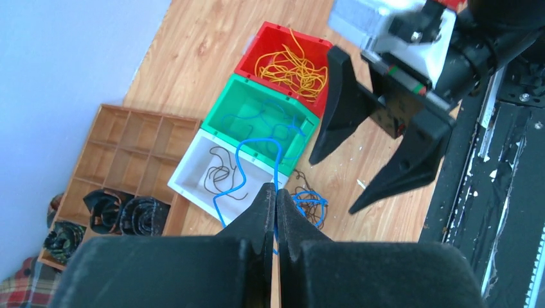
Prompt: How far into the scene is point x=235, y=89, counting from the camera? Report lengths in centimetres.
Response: 53.5 centimetres

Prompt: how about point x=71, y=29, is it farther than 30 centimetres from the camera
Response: Yes

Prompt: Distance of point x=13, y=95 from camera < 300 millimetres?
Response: No

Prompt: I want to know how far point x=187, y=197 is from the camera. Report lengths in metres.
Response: 0.487 metres

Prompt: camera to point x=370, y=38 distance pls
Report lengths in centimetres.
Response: 15.1 centimetres

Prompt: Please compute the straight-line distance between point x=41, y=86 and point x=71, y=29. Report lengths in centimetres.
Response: 12.3 centimetres

